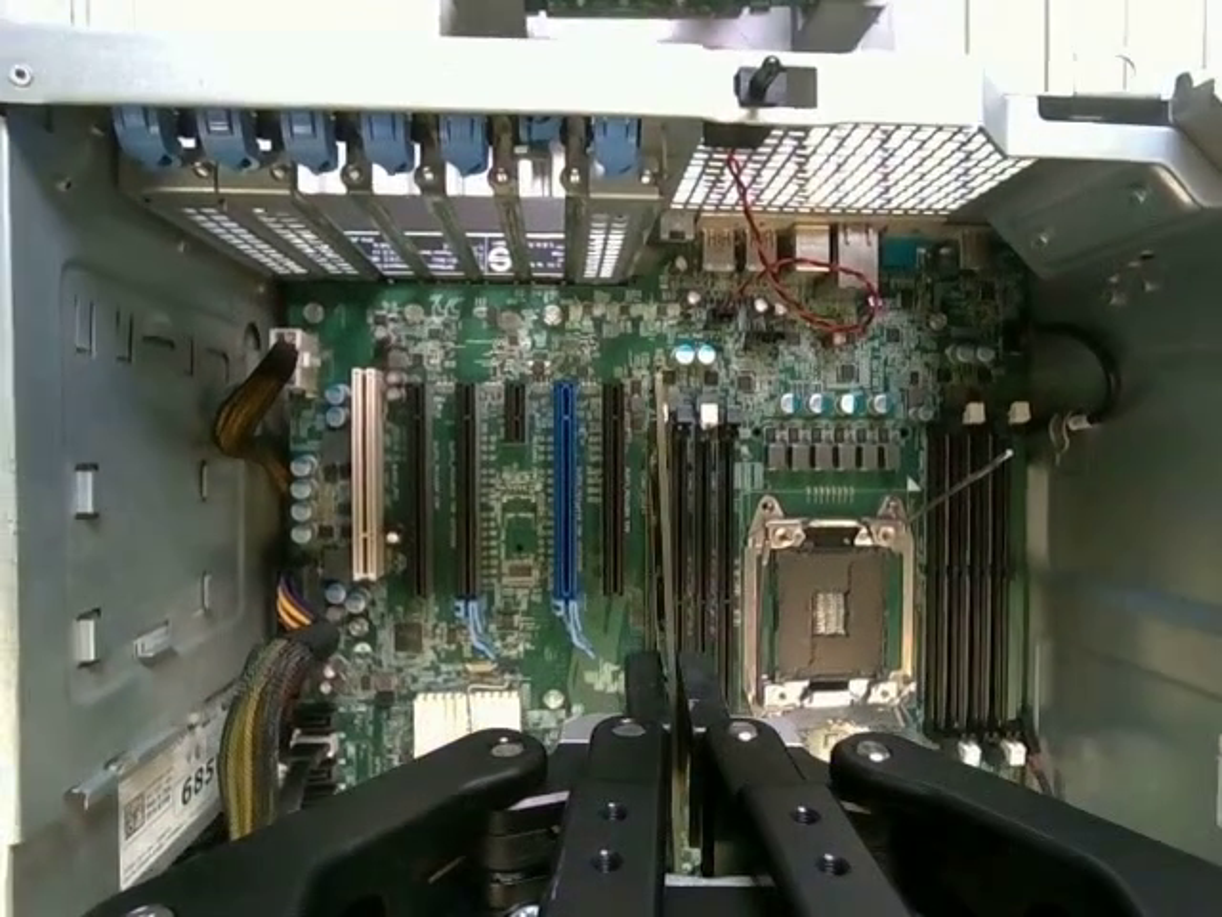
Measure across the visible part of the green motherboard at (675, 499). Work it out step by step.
True size ≈ 27.5 cm
Edges: (293, 536), (924, 476)
Size in the image = √((924 - 293)² + (536 - 476)²) = 634 px
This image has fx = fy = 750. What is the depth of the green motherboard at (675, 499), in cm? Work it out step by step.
Distance = focal length × true size / size in the image = 750 × 27.5 / 634 = 32.5 cm
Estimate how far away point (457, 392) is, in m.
0.314
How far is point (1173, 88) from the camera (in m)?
0.199
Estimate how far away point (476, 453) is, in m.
0.315
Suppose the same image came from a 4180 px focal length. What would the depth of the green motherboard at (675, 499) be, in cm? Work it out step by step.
Distance = focal length × true size / size in the image = 4180 × 27.5 / 634 = 181.3 cm
